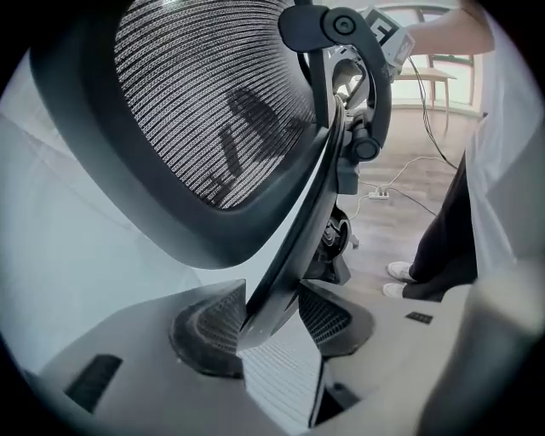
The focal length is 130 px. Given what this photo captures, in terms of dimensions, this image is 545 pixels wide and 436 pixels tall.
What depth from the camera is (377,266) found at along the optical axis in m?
0.760

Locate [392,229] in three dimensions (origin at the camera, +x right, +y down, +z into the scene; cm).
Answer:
(94.4, 9.5, 79.7)

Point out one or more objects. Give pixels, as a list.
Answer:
- chair backrest (213, 111)

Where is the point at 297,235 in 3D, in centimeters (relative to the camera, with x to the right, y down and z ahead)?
(1.9, 1.4, 10.0)

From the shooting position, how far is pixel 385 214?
0.886m

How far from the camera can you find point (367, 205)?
3.350 ft

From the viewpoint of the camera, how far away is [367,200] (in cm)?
104.0

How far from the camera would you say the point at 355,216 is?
104.5 centimetres

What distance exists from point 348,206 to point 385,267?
0.636 m

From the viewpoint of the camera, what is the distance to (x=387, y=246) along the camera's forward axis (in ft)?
2.546

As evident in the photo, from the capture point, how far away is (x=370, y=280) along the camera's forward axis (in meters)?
0.742

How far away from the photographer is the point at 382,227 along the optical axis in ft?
2.803
